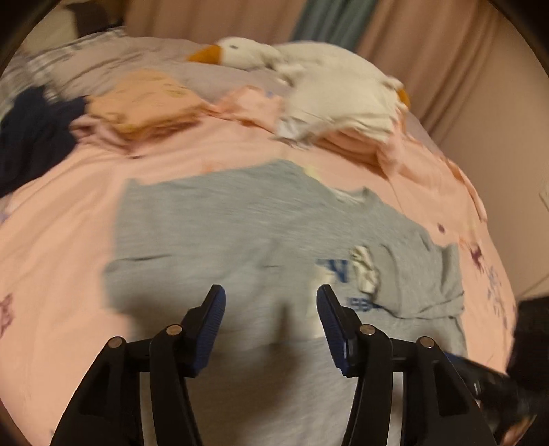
- How far does the camera sit from point (172, 90)? Report lengths in centimeters.
- 27.1 centimetres
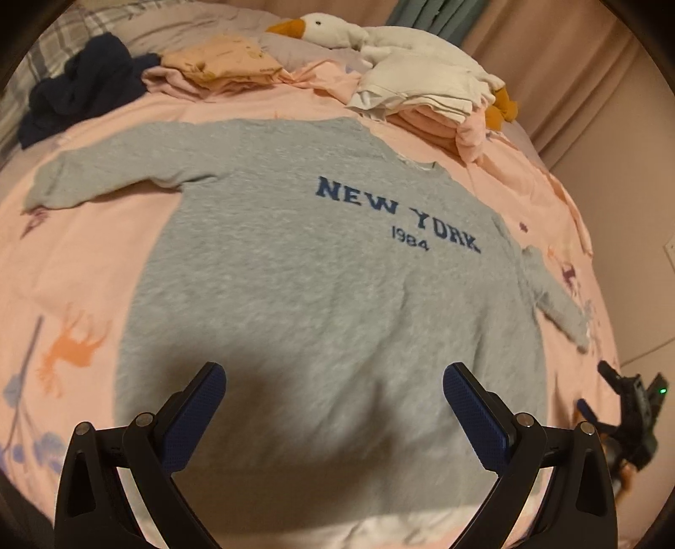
- How far does the camera sit from point (228, 396)? Report lengths in centimeters.
- 13.7 centimetres
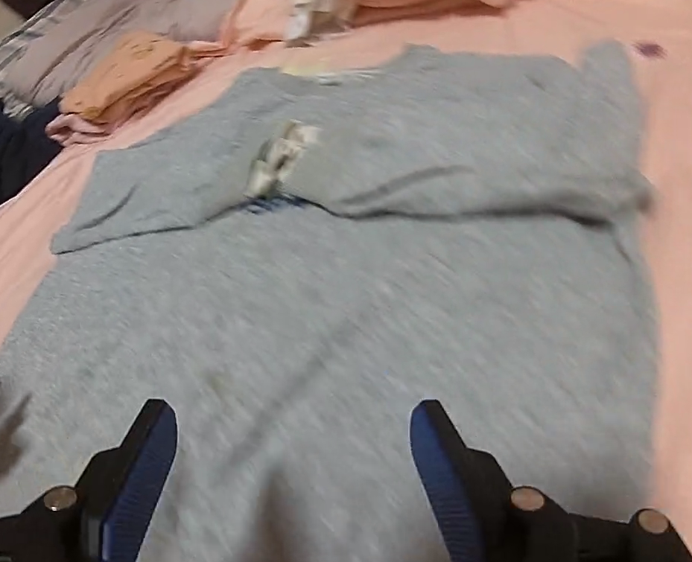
- How far does the camera sit from point (347, 525)? Report lengths in centimeters.
- 14.6 centimetres
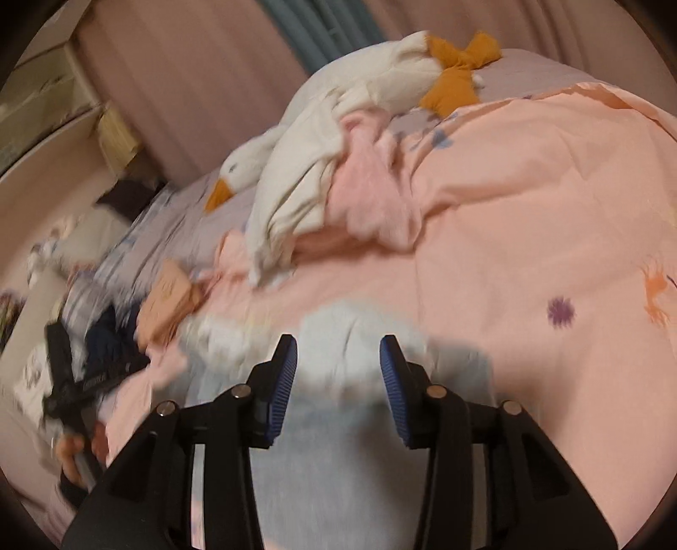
- How far does the camera sit from point (422, 247)? Report lengths in centimeters.
- 29.1 centimetres
